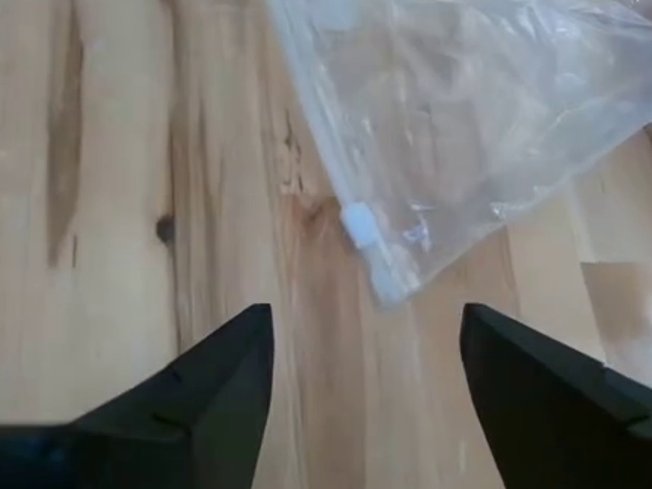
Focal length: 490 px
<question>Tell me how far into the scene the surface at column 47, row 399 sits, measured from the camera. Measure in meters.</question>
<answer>It's about 0.119 meters away.</answer>
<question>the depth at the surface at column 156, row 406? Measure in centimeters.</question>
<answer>Close to 6.2 centimeters.</answer>
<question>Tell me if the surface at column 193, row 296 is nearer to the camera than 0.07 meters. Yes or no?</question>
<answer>No</answer>
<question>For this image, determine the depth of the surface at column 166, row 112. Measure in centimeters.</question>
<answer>15.9 centimeters, roughly.</answer>
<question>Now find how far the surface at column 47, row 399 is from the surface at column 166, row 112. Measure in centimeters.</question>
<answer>Approximately 9.2 centimeters.</answer>
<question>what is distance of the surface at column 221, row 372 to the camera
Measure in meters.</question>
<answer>It's about 0.072 meters away.</answer>
